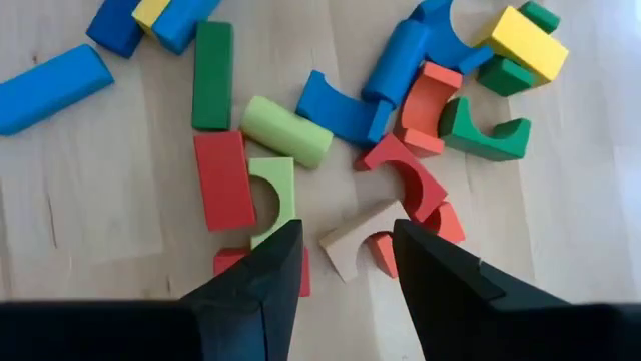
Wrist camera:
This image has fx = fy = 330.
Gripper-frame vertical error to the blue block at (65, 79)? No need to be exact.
4 centimeters up
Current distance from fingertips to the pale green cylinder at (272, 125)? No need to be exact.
12 centimeters
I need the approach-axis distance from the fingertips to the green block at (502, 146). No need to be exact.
13 centimeters
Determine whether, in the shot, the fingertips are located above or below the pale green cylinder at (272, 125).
below
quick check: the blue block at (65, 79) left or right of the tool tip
left
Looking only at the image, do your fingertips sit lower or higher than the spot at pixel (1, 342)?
higher
